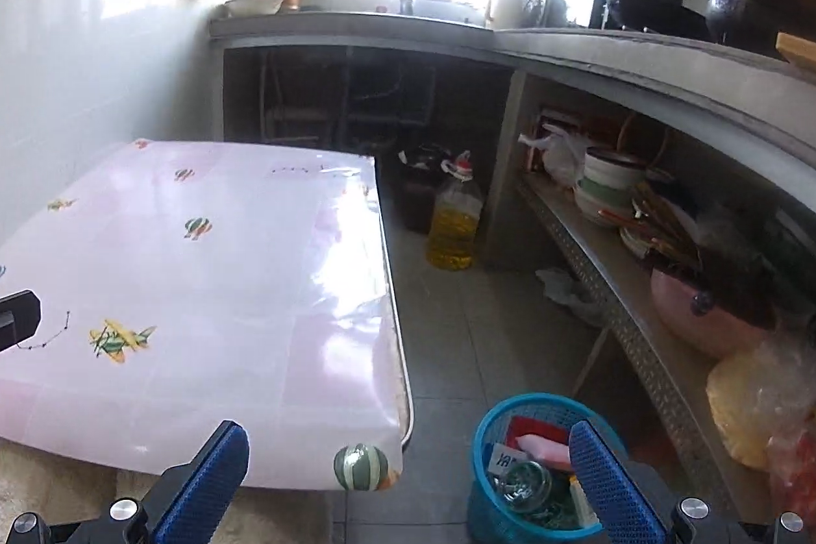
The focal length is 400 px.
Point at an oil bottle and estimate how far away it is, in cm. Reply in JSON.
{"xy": [459, 200], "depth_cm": 117.1}
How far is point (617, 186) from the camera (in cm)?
75.2
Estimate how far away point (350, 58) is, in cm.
115.3
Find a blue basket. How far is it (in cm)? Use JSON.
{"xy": [495, 526], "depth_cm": 49.7}
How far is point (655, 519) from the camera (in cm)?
6.4
